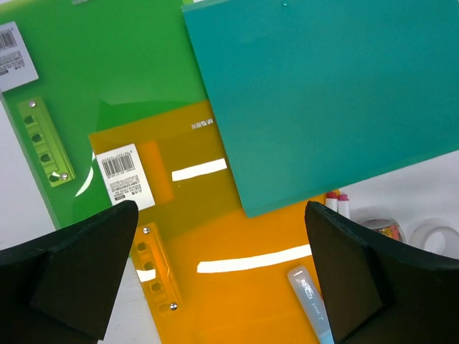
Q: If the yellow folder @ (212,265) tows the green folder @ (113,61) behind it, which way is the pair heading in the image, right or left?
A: Right
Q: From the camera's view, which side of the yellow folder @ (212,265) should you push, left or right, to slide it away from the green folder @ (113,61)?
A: Left
